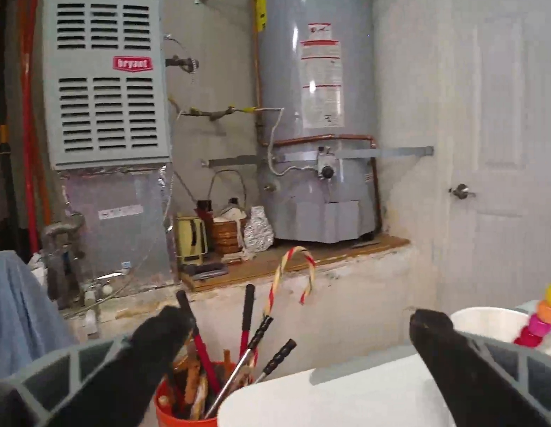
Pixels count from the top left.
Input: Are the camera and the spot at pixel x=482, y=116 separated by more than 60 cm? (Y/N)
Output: Y.
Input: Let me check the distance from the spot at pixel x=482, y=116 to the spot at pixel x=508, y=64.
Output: 23 cm.
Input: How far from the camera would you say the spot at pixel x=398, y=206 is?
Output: 179 cm.
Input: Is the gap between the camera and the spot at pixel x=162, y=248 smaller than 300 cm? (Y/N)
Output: Y.
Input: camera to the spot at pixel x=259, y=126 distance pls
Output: 164 cm.
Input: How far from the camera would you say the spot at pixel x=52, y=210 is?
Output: 128 cm.
